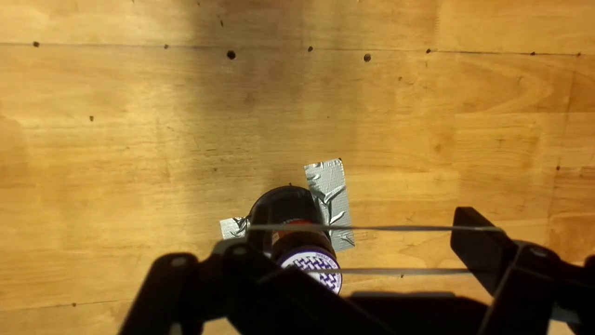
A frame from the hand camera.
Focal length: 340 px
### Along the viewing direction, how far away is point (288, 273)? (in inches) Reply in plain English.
The range from the camera to point (288, 273) is 3.7 inches.

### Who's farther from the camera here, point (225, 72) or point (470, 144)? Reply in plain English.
Of point (225, 72) and point (470, 144), the more remote from the camera is point (470, 144).

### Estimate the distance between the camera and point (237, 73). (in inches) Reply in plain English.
The picture puts point (237, 73) at a depth of 15.2 inches.

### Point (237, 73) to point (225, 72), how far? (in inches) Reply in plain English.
distance from point (237, 73) to point (225, 72) is roughly 0.5 inches

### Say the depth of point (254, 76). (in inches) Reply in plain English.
Point (254, 76) has a depth from the camera of 15.3 inches.

